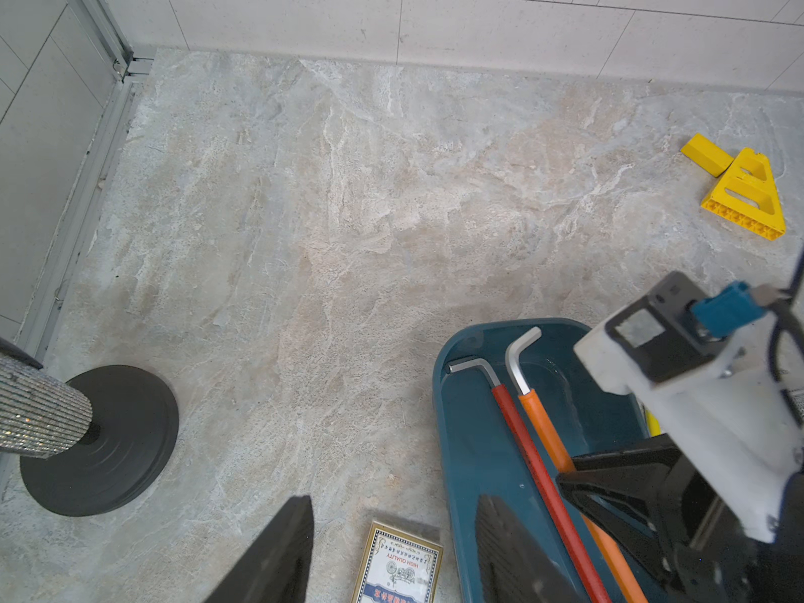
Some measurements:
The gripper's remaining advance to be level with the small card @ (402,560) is 0.086 m.
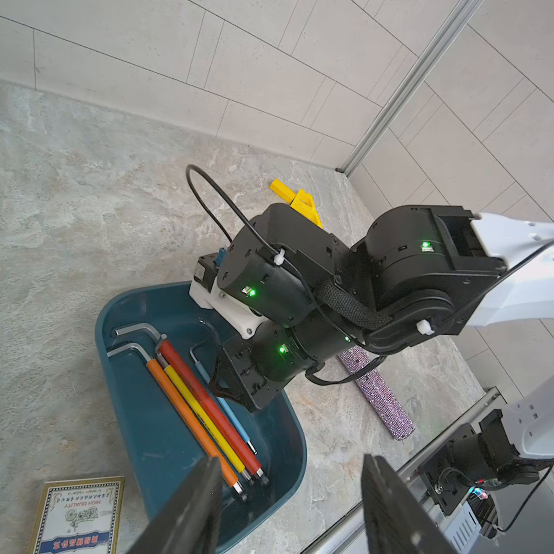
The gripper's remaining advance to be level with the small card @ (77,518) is 0.077 m.
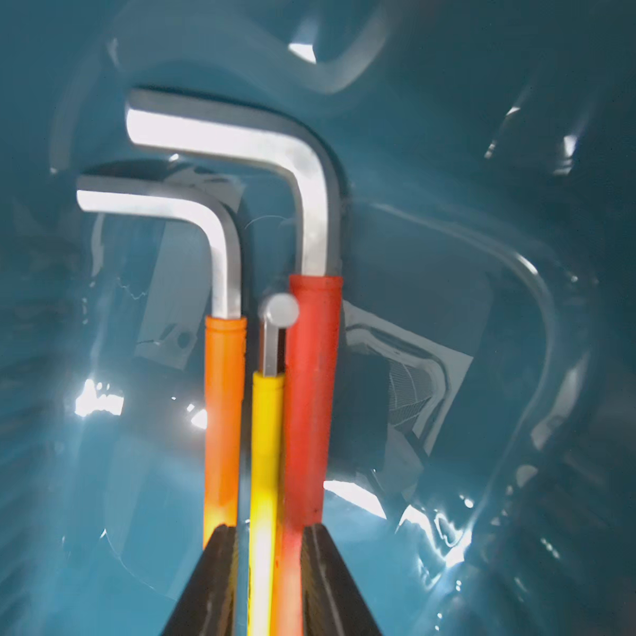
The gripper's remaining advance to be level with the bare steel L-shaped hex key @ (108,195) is 0.023 m.
